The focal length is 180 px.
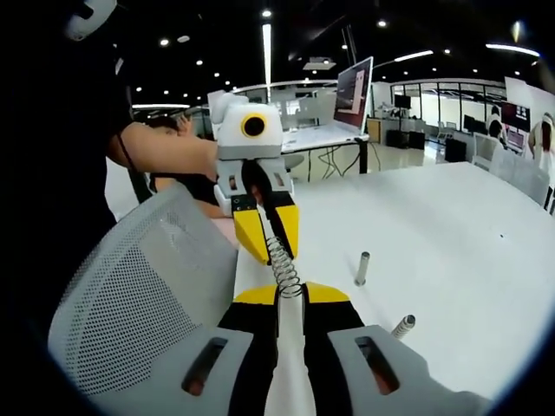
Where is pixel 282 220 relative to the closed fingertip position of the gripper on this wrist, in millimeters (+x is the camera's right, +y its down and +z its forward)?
(-7, -46, 46)

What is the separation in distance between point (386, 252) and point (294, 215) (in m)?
0.21

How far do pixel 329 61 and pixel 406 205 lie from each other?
5252mm

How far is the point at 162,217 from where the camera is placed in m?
0.22

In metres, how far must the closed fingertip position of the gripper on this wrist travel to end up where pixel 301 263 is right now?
0.18

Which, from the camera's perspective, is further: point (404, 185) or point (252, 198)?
point (404, 185)

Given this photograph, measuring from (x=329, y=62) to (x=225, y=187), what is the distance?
17.889 feet

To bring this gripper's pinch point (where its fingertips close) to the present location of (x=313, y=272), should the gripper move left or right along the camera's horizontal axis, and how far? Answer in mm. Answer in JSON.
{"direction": "right", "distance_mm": 41}

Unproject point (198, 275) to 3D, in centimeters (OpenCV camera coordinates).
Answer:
(-12.5, 10.2, 22.9)

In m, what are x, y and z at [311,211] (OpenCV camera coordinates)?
(0.065, 0.019, 0.443)

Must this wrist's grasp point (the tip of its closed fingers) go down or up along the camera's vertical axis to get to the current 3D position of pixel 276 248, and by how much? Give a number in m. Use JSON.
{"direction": "up", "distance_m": 0.024}

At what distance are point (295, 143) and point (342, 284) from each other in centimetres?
41.1

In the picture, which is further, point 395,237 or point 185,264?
point 395,237

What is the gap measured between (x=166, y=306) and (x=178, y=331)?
3.4 cm

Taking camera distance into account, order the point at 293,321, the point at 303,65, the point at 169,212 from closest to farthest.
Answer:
1. the point at 293,321
2. the point at 169,212
3. the point at 303,65

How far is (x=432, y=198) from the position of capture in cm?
40.6

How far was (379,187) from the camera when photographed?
510 mm

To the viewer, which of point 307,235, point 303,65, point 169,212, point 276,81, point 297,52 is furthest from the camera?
point 276,81

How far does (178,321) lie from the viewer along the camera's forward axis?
0.16m

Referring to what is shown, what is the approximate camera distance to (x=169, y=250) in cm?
20.8

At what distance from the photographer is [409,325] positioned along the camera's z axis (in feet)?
0.38

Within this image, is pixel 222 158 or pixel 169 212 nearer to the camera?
pixel 222 158

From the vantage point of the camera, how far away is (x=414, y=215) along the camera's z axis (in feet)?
1.16

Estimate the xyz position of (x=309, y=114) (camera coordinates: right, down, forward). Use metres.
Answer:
(0.688, -2.546, 4.779)

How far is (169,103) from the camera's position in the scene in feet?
14.23

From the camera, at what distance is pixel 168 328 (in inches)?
5.56

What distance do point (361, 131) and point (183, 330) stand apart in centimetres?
57.5
